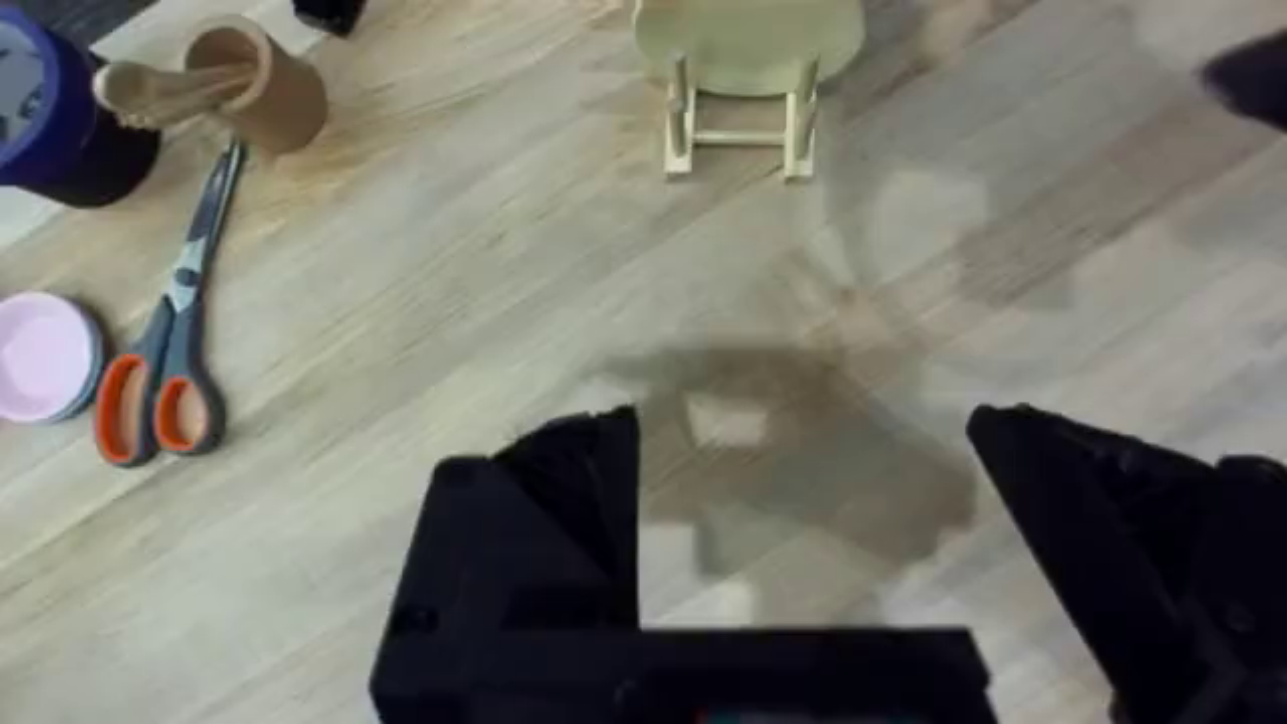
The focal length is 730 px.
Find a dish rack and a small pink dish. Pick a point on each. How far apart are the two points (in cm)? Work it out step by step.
Dish rack: pixel (745, 101), depth ~ 43.1 cm
Small pink dish: pixel (43, 352), depth ~ 45.2 cm
Gap across the image ~ 45.5 cm
Depth gap = 45.2 - 43.1 = 2.1 cm
Straight-line distance = sqrt(gap across the image**2 + depth gap**2) = sqrt(45.5**2 + 2.1**2) = 45.5 cm
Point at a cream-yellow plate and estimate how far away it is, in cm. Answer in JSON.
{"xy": [749, 37], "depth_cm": 39.8}
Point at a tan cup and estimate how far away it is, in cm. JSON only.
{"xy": [240, 85], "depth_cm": 40.8}
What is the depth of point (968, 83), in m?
0.42
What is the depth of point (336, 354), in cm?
44.3
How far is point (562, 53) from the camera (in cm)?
44.6
